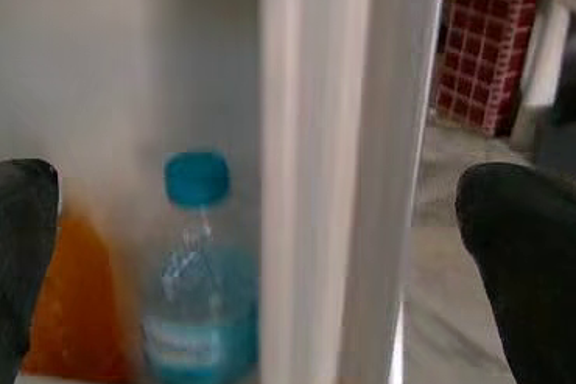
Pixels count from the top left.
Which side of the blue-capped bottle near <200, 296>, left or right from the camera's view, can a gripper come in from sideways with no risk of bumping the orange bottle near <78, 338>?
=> Right.
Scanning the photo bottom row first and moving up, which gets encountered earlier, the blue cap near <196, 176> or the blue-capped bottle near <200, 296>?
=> The blue-capped bottle.
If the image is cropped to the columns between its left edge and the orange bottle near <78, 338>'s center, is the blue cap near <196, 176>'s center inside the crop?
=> No.
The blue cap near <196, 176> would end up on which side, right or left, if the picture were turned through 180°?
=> Right.
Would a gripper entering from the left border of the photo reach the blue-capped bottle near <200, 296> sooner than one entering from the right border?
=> Yes.
